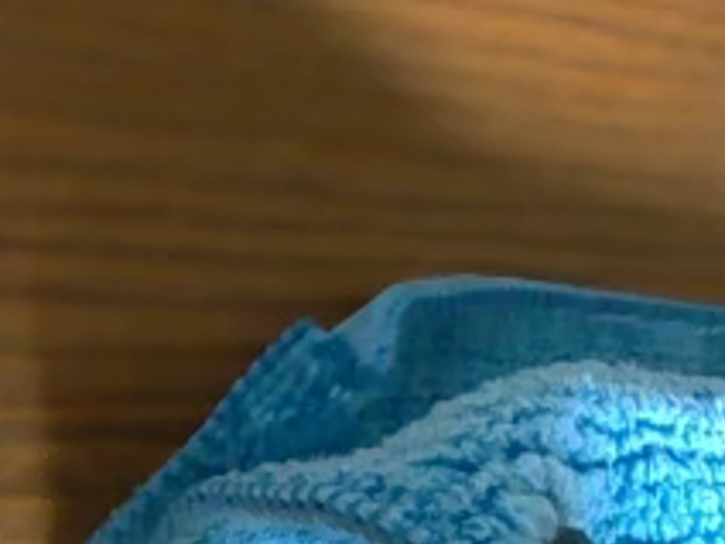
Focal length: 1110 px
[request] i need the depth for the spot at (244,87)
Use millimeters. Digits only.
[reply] 165
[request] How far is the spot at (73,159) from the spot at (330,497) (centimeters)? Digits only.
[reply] 6.7
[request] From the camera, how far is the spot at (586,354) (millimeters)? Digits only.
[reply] 185
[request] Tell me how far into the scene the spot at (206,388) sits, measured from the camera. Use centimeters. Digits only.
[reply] 15.9
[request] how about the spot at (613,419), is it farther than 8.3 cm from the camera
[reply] Yes
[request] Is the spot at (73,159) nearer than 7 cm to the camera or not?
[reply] No
